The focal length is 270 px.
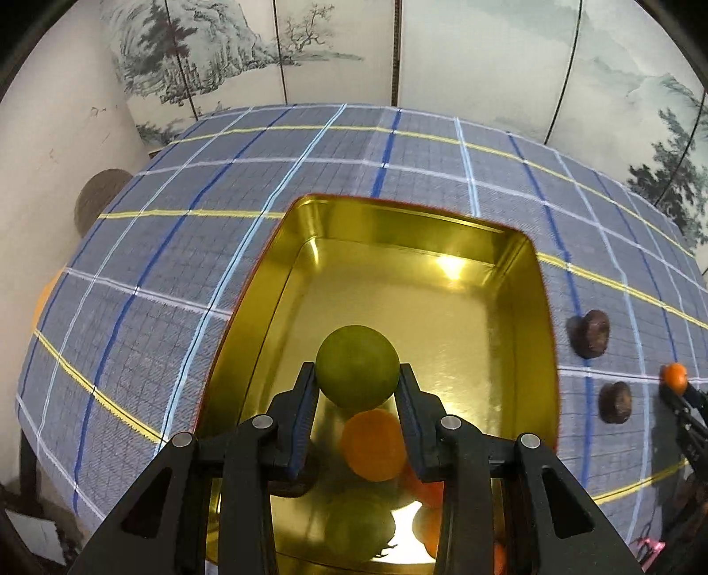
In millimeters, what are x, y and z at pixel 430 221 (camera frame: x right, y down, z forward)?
(54, -56, 183)

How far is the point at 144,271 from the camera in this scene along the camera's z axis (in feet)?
0.711

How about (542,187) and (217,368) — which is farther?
(542,187)

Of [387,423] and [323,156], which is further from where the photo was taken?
[323,156]

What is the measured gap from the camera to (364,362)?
9.9cm

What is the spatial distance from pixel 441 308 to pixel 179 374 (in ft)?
0.654

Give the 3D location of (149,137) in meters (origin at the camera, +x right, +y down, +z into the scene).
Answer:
(-1.170, -0.923, 1.008)

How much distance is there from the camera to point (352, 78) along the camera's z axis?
64.6 cm

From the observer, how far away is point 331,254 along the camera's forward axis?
0.699 feet

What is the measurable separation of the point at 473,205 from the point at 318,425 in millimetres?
251

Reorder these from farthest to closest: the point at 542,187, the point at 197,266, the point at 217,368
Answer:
the point at 542,187 > the point at 197,266 > the point at 217,368

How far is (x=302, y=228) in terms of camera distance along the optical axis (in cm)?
20.1

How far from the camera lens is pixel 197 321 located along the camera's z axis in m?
0.188

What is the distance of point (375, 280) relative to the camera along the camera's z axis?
202 mm

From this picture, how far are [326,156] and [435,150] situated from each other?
14.5 centimetres

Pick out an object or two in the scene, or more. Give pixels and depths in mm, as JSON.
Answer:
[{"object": "orange fruit", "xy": [374, 445], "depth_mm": 120}, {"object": "open gold tin", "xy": [443, 221], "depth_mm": 181}, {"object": "green round fruit", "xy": [356, 365], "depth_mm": 99}]

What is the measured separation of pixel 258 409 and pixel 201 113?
4.518 feet

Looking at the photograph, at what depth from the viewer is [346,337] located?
10.7 cm
